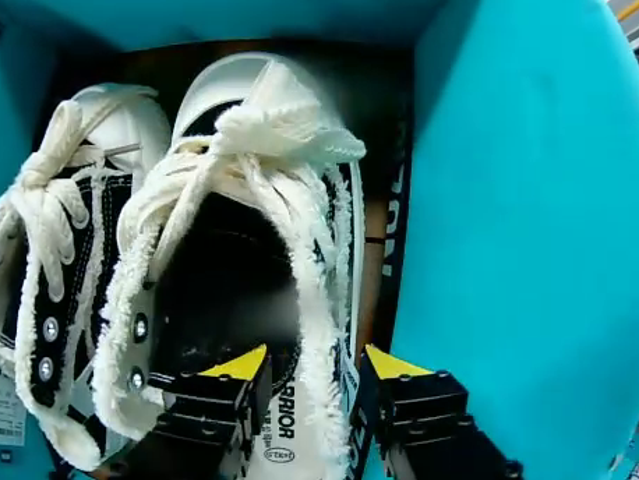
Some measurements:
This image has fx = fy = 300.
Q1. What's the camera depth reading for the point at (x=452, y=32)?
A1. 0.108 meters.

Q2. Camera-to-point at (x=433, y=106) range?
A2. 0.130 meters.

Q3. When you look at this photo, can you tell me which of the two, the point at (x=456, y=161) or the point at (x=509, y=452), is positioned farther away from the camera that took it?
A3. The point at (x=456, y=161).

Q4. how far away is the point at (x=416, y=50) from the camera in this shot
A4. 0.151 meters.

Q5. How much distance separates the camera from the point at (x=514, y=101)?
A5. 0.074 meters.

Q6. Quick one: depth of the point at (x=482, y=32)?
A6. 0.086 meters.

